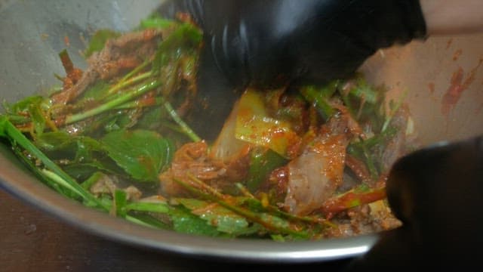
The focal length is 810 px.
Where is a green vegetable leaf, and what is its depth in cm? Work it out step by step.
Location: (216, 216)
Endpoints: (175, 199), (252, 230)
Span in pixels = sqrt((252 - 175)**2 + (230 - 199)**2) = 83 px
True span ~ 5.0 cm
Depth = focal length * true span / span in pixels = 810 * 5.0 / 83 = 48.8 cm
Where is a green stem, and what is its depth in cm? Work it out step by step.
Location: (240, 211)
Endpoints: (173, 179), (303, 236)
Span in pixels = sqrt((303 - 173)**2 + (236 - 179)**2) = 142 px
True span ~ 8.6 cm
Depth = focal length * true span / span in pixels = 810 * 8.6 / 142 = 49.1 cm
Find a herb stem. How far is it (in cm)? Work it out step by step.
Location: (112, 103)
Endpoints: (65, 123), (160, 82)
Span in pixels = sqrt((160 - 65)**2 + (123 - 82)**2) = 103 px
True span ~ 7.3 cm
Depth = focal length * true span / span in pixels = 810 * 7.3 / 103 = 57.4 cm
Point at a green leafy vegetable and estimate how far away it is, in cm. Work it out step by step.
Location: (139, 153)
Endpoints: (101, 140), (169, 162)
Span in pixels = sqrt((169 - 101)**2 + (162 - 140)**2) = 71 px
True span ~ 4.7 cm
Depth = focal length * true span / span in pixels = 810 * 4.7 / 71 = 53.6 cm
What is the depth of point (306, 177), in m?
0.532
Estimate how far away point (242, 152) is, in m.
0.546
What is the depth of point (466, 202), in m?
0.383
